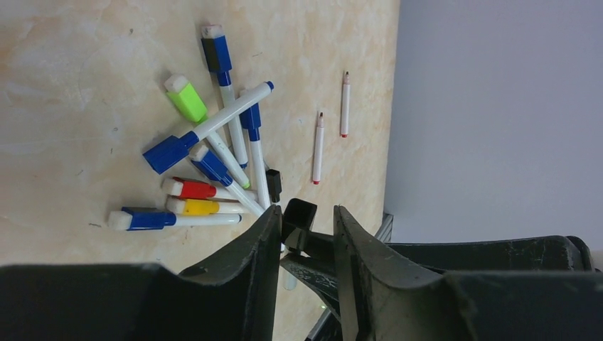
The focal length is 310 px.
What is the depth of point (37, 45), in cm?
13.6
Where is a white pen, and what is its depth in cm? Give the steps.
Pixel: (319, 142)
Edge pixels: (315, 184), (321, 112)
Apparent size = √((321 − 315)² + (184 − 112)²) = 72 px
Actual size ≈ 8.7 cm
Distance = focal length × actual size ÷ apparent size = 310 × 8.7 ÷ 72 = 37.5 cm
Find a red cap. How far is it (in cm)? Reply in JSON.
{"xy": [198, 190], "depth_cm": 21.5}
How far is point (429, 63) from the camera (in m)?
0.582
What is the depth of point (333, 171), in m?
0.432
